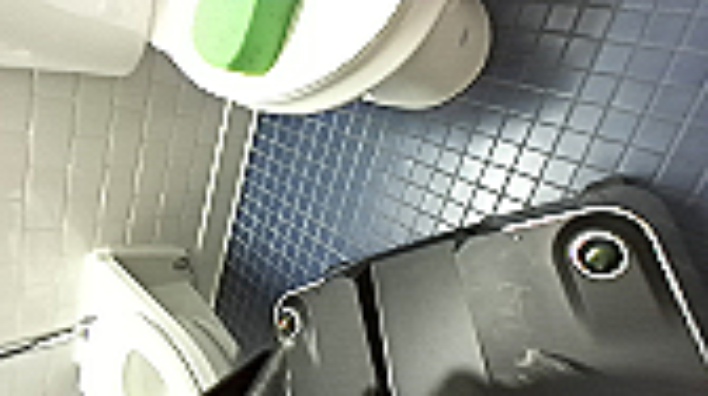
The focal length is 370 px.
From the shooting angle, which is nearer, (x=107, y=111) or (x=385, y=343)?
(x=385, y=343)

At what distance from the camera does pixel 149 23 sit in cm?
67.4

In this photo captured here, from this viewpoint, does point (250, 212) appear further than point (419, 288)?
Yes

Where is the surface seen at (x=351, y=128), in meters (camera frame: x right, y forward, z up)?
(0.021, 0.974, 0.193)

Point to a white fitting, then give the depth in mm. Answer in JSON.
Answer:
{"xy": [132, 339], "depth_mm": 769}

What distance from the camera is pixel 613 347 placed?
0.406 meters

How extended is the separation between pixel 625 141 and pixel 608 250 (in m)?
0.315

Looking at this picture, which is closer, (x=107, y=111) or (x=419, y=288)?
(x=419, y=288)

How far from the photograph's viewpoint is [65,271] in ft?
3.107

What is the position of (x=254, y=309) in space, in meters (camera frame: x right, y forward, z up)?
(-0.304, 1.256, -0.371)

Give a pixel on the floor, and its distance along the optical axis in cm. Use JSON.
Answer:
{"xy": [444, 157], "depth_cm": 82.1}

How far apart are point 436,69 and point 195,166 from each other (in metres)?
0.810

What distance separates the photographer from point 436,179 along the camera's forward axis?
0.837m

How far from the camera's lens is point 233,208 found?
4.261 feet

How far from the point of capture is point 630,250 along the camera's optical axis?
412mm

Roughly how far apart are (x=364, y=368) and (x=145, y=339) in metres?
0.447

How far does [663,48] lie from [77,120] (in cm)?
115.8

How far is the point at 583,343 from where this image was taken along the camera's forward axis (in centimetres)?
42.0

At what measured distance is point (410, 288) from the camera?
0.609 m
